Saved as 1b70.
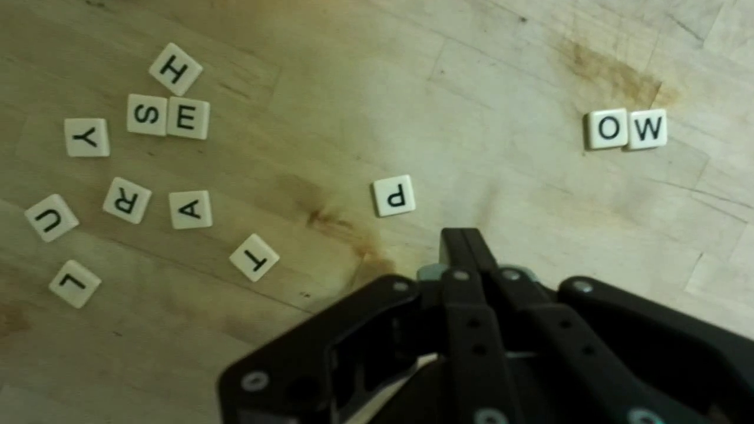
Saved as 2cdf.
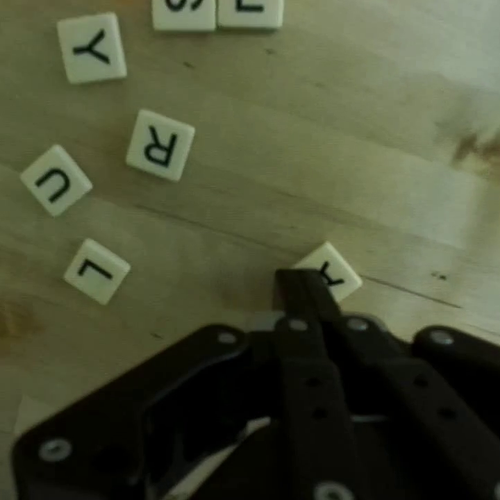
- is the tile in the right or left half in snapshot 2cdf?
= left
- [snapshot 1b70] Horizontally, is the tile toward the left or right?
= left
